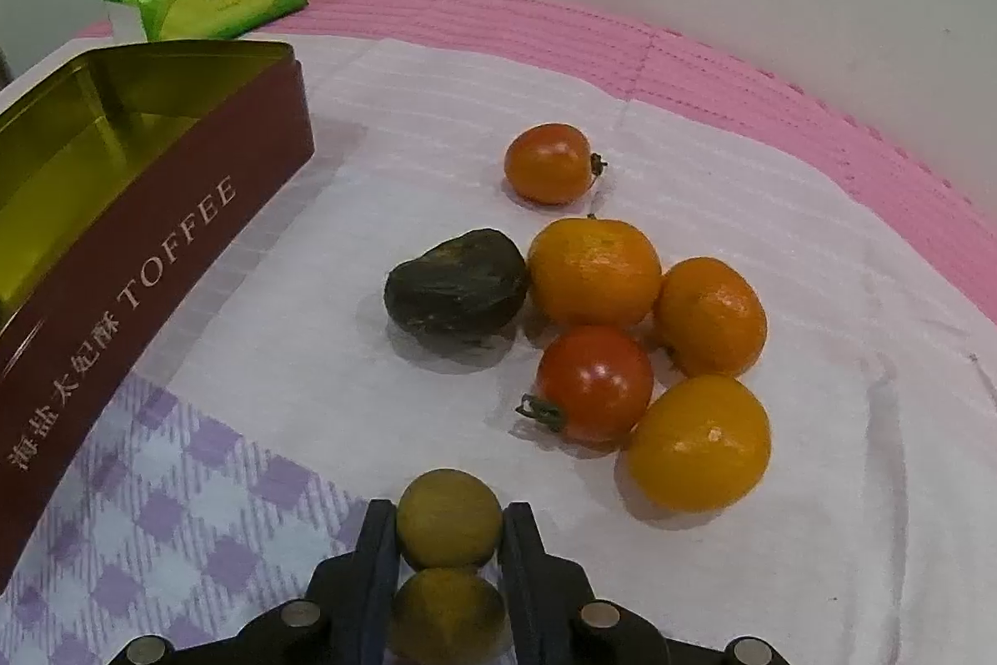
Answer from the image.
| object width the small olive-yellow fruit at [449, 520] | 24 millimeters. |
| nearer of the small olive-yellow fruit at [449, 520] and the tin | The small olive-yellow fruit. |
| the dark fruit at [455, 294] z-depth | 132 millimeters. |
| required jaw opening for the dark fruit at [455, 294] | 39 millimeters. |
| nearer the camera, the red tomato at [595, 382] or the lone tomato at [549, 163] | The red tomato. |
